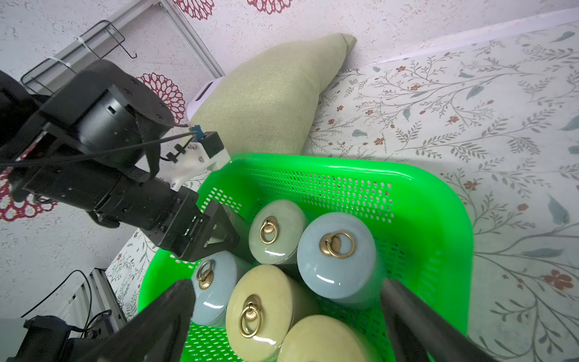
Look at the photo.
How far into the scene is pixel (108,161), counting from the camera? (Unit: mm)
174 millimeters
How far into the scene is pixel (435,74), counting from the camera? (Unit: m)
0.387 meters
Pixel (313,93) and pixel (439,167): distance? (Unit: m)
0.264 meters
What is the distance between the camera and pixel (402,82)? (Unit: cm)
41.8 centimeters
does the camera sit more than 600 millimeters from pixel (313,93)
No
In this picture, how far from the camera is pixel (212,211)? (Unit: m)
0.241 meters
